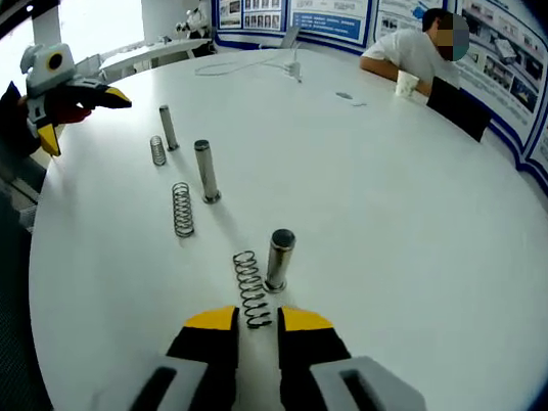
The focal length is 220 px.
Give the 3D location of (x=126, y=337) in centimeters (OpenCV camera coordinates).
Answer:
(-9.8, 9.0, 9.9)

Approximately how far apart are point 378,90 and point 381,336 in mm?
632

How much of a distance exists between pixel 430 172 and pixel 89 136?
22.51 inches

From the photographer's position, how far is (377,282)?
0.14 meters

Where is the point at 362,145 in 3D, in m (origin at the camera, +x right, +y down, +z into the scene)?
(0.123, -0.082, 0.273)

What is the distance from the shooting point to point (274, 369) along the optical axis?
0.10 m

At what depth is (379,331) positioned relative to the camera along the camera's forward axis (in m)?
0.12

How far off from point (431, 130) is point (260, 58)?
0.62m

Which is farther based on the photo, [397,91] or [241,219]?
[397,91]

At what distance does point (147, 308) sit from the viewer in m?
0.12

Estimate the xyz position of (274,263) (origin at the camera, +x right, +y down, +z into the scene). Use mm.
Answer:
(0, 30, 109)

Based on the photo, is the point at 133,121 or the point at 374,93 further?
the point at 374,93

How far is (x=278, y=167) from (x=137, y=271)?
0.17m

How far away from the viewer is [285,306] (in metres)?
0.13

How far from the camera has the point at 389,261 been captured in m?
0.16

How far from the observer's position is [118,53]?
241.8 cm

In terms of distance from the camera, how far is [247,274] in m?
0.14

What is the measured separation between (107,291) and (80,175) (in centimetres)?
19.1

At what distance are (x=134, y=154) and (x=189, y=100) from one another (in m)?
0.18

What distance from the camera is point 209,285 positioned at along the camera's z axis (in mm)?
135

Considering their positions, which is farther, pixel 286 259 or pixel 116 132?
pixel 116 132

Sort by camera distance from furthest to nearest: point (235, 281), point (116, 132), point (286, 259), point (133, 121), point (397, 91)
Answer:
point (397, 91)
point (133, 121)
point (116, 132)
point (235, 281)
point (286, 259)

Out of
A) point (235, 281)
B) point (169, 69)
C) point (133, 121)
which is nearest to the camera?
point (235, 281)
